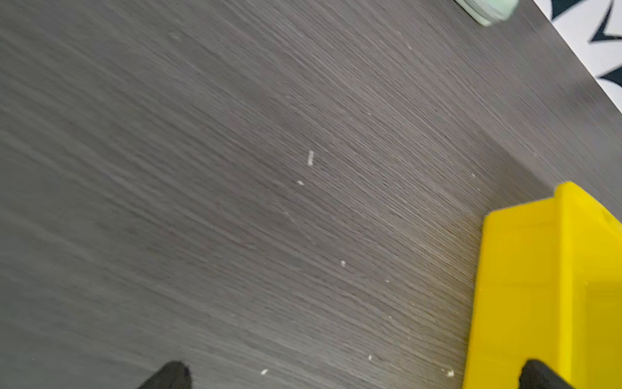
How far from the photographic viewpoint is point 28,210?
0.15 meters

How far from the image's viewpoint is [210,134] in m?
0.20

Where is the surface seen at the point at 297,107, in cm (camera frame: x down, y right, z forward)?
(-5.3, -0.8, 22.7)

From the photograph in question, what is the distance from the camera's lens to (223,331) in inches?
7.02

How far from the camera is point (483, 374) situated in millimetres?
228

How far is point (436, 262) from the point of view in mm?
254

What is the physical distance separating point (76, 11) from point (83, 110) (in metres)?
0.05

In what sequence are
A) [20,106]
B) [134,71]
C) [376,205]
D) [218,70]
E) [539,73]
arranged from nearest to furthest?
[20,106] → [134,71] → [218,70] → [376,205] → [539,73]

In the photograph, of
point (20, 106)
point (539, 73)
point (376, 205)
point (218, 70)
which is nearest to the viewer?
point (20, 106)

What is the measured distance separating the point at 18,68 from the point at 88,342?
0.388 feet

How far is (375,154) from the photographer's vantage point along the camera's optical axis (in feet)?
0.81

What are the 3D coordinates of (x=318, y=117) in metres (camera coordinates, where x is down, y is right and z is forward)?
(-0.049, 0.006, 0.232)

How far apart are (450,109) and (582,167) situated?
24.4 centimetres

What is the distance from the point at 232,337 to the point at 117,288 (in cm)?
5.8

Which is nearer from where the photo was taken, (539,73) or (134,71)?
(134,71)

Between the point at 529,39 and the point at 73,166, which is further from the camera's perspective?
the point at 529,39

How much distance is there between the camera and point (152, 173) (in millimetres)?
180

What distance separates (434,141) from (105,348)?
0.25m

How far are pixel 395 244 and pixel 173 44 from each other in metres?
0.18

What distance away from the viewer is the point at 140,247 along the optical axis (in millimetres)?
170

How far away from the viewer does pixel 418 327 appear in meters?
0.23

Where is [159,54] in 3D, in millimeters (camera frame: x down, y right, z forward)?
(-72, -82, 194)

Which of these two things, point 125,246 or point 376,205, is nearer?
point 125,246
